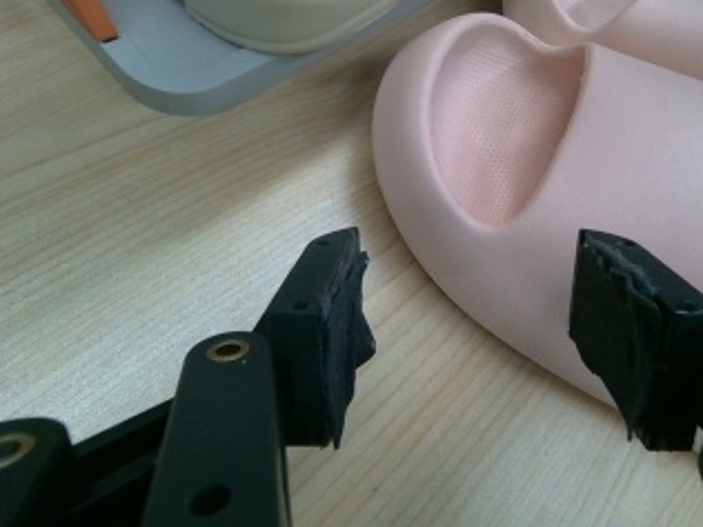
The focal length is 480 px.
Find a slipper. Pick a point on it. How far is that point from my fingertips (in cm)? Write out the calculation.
Where the fingertips would meet: at (461, 292), depth ~ 11.4 cm
Slipper: at (543, 141), depth ~ 17.1 cm
Forward = object depth - fingertip depth = 17.1 - 11.4 = 5.7 cm
Right of the fingertips ~ 3.4 cm
Down from the fingertips ~ -5.0 cm
Total distance = sqrt(forward**2 + right**2 + down**2) = sqrt(5.7**2 + 3.4**2 + (-5.0)**2) = 8.3 cm
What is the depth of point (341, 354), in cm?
8.7
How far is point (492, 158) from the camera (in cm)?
17.3
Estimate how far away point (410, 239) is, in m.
0.167
